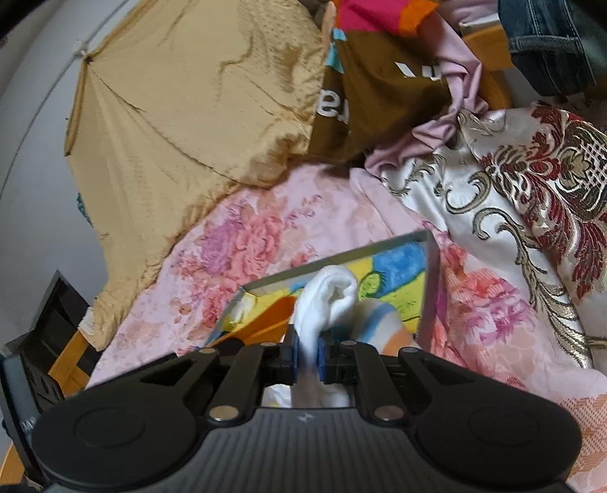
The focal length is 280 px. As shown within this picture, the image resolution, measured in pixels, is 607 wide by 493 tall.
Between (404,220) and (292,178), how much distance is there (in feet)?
1.118

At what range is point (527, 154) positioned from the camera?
15.7 centimetres

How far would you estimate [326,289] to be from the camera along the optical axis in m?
0.128

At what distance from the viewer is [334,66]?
0.446 meters

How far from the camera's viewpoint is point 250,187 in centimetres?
65.1

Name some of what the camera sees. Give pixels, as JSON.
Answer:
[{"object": "white sock", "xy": [326, 303]}]

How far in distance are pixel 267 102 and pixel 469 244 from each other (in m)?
0.704

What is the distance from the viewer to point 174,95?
0.760 metres

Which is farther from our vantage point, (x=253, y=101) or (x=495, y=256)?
(x=253, y=101)

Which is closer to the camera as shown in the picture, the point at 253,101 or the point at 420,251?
the point at 420,251

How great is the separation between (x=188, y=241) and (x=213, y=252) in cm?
11.0

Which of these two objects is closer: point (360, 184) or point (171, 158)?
point (360, 184)

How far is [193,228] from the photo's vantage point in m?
0.699

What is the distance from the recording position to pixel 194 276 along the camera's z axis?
0.626 meters

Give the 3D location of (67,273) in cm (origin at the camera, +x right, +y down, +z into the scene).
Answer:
(-142.1, 6.3, 121.4)

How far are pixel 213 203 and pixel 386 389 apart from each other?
697 millimetres

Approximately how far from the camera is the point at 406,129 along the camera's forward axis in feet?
1.100

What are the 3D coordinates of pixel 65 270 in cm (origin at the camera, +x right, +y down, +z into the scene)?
(-142.1, 4.0, 120.1)
